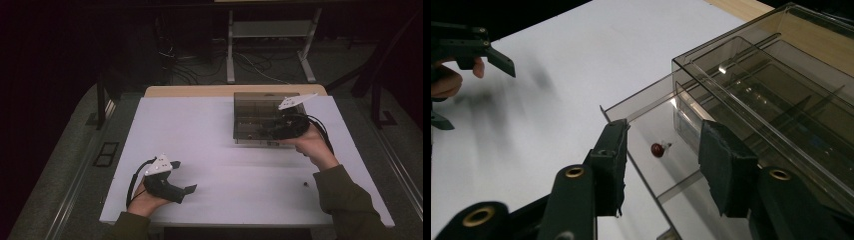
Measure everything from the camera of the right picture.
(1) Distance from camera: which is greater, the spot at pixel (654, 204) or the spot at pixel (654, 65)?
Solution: the spot at pixel (654, 65)
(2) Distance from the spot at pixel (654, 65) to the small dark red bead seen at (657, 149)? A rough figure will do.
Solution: 14 centimeters
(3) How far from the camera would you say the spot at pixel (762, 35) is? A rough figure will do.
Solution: 21 centimeters
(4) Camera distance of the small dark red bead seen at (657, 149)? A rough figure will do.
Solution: 24 centimeters
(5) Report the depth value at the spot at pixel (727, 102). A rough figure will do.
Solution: 14 centimeters
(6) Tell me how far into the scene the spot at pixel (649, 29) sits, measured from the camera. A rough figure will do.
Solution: 37 centimeters
